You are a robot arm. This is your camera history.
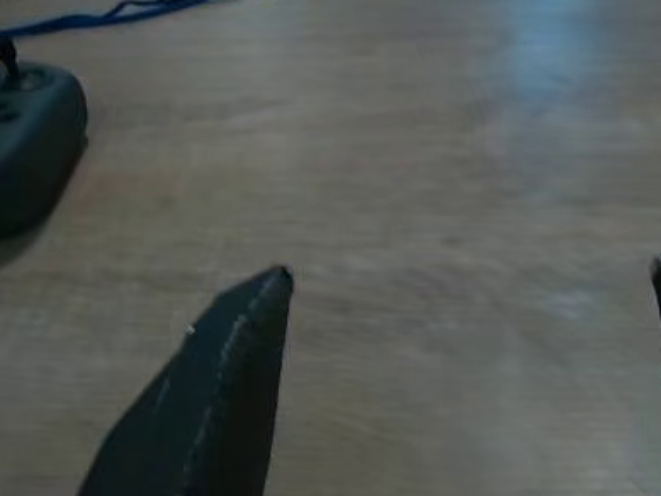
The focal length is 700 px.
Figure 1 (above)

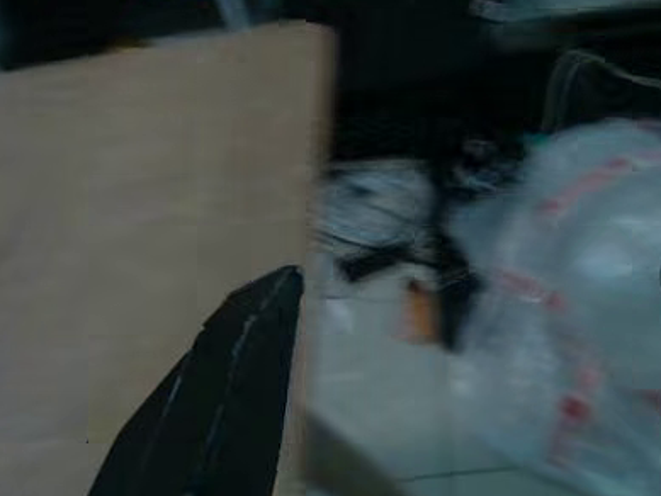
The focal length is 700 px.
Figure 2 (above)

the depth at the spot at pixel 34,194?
It's 37.9 cm away.

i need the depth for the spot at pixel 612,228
Around 80.6 cm.

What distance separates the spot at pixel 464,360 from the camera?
Looks like 101.2 cm.

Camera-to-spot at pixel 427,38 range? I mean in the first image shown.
Approximately 33.9 cm.

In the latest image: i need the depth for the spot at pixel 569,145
I'd estimate 98.3 cm.

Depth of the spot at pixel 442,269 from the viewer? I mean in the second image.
The depth is 114.0 cm.

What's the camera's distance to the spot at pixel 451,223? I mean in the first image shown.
The spot at pixel 451,223 sits about 23.5 cm away.

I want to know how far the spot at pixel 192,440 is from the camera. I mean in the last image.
It's roughly 7.6 cm from the lens.

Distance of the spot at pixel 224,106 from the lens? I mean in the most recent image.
About 38.6 cm from the camera.

